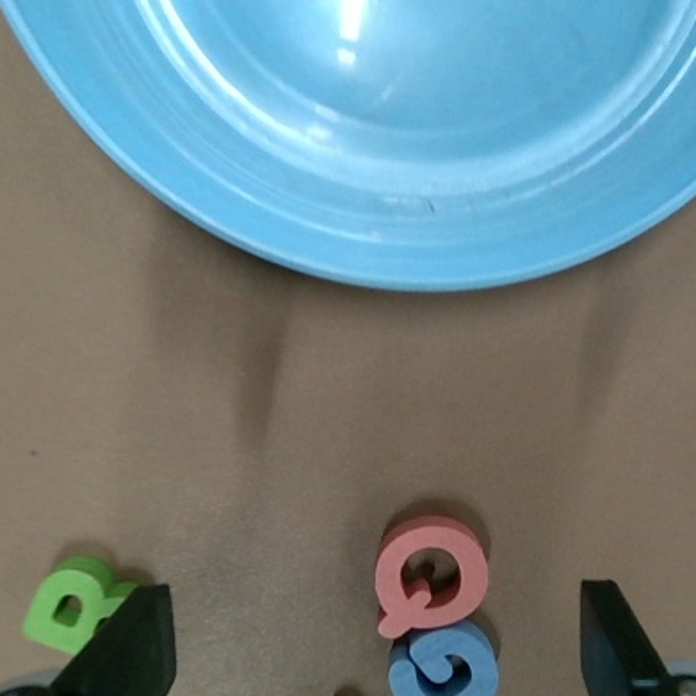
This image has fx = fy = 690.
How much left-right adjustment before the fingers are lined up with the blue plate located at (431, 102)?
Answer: right 1.3 centimeters
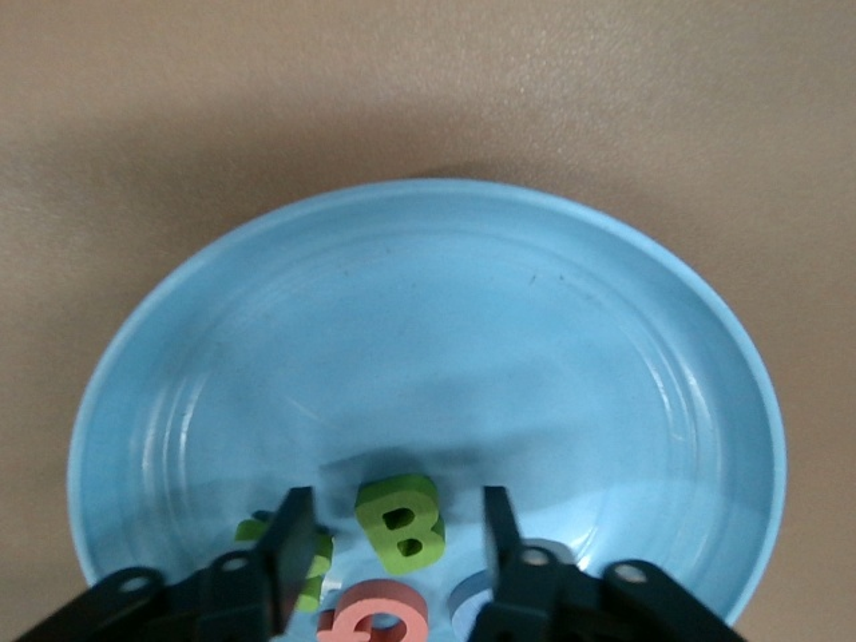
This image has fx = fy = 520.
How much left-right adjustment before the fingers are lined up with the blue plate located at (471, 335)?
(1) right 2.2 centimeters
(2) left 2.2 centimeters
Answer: (1) right 2.2 centimeters
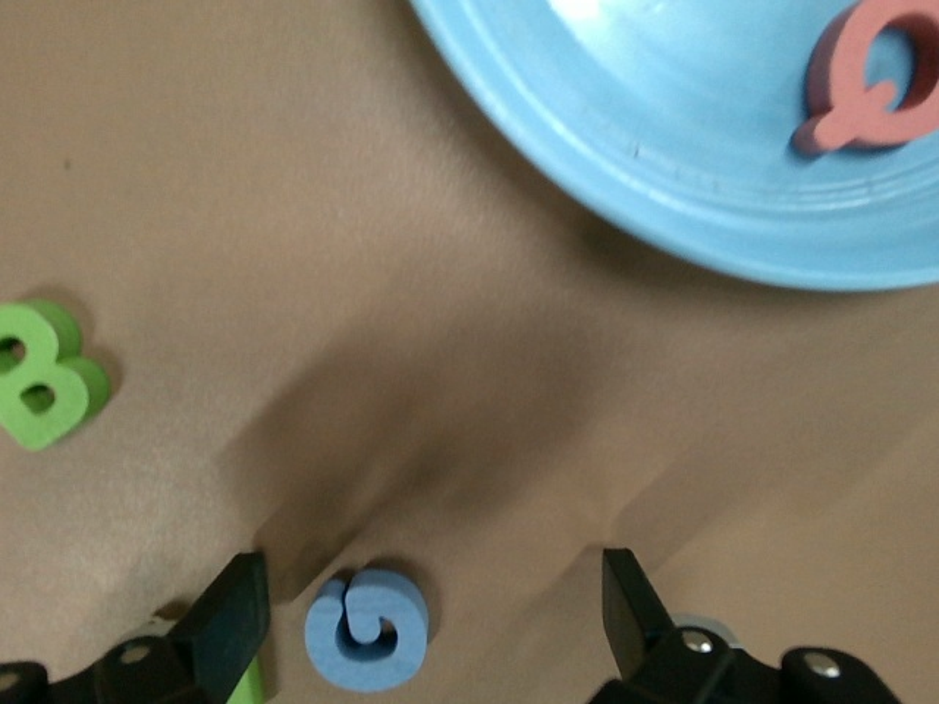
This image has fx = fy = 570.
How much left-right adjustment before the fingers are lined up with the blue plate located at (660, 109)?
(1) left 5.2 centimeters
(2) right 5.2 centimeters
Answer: (2) right 5.2 centimeters
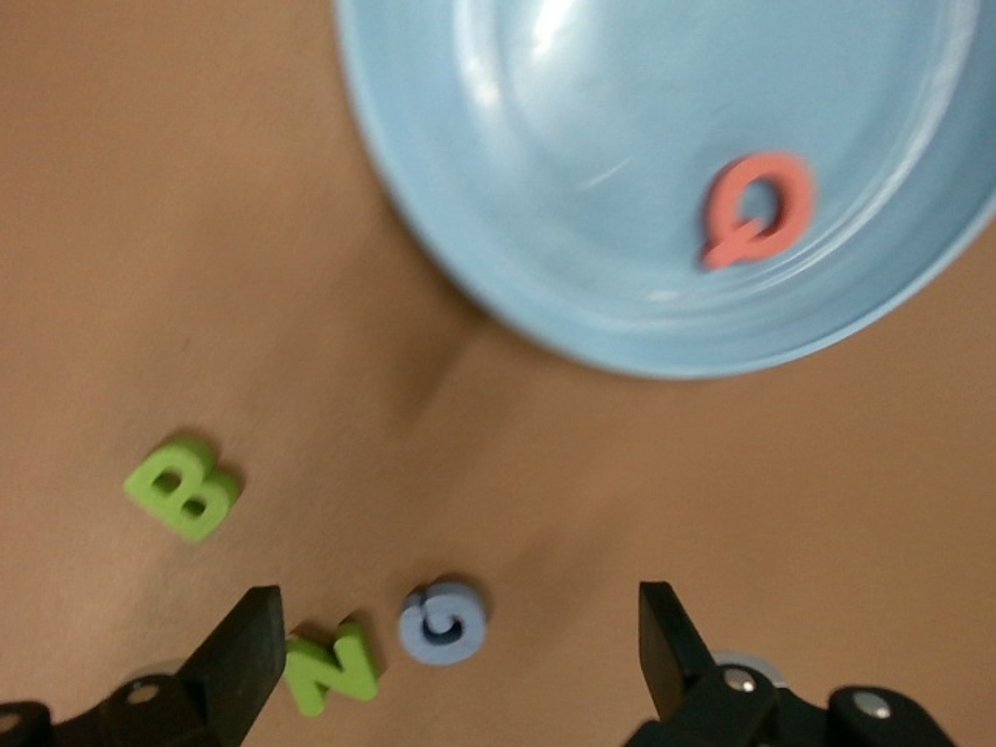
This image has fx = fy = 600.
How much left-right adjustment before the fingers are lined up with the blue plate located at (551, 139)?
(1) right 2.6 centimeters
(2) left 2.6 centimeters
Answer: (1) right 2.6 centimeters
